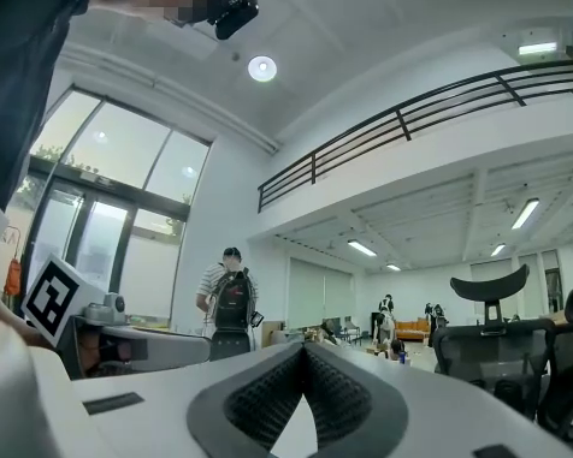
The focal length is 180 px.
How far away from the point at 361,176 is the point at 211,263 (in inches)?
104.49

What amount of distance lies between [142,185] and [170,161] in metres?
0.690

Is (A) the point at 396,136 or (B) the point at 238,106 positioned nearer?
(A) the point at 396,136

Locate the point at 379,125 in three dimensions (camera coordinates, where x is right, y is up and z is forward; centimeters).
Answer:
(124.5, 146.6, 217.0)

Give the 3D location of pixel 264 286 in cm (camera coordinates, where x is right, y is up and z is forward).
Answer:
(-45.9, -114.9, 351.3)

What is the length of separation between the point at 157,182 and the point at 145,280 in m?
1.640

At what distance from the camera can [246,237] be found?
11.557 ft

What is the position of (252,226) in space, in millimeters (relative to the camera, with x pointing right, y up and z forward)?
(-677, 51, 3581)

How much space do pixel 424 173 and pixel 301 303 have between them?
3.685 meters

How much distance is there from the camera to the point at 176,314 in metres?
2.399

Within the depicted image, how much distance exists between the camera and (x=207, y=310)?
1390mm

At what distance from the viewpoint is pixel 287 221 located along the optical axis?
111.61 inches

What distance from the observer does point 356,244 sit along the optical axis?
315.3 cm

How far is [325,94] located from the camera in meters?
3.100

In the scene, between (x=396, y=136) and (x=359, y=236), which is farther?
(x=359, y=236)

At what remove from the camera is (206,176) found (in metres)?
3.283

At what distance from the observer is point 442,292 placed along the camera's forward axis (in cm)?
397.9

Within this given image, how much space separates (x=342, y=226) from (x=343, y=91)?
2.570m

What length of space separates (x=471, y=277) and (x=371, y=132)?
4952 mm

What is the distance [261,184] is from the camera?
3.921 meters

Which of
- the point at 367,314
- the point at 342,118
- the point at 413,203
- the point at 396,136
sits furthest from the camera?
the point at 367,314

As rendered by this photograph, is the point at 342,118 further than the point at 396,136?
Yes

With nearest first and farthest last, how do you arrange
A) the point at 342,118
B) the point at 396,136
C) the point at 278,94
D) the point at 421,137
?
the point at 421,137, the point at 396,136, the point at 342,118, the point at 278,94
